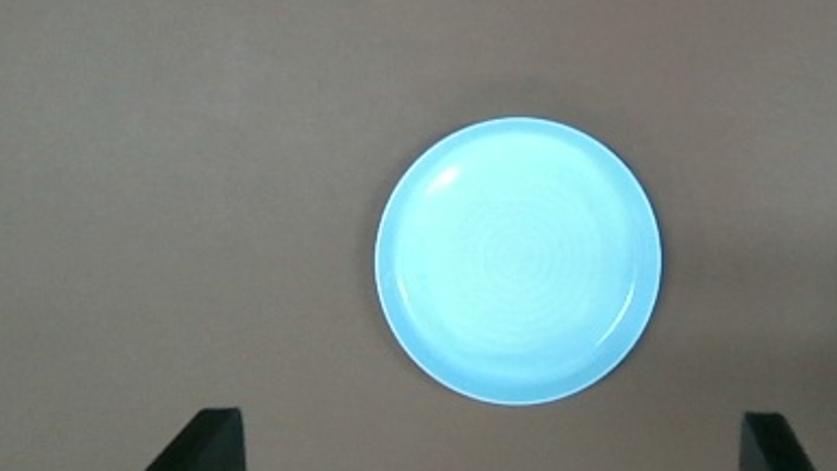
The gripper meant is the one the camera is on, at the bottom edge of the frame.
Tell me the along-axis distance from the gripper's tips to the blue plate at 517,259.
~39.3 cm
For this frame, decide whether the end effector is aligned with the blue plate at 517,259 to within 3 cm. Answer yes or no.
no
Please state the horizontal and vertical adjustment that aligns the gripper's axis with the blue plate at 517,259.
left by 0.9 cm / down by 5.1 cm
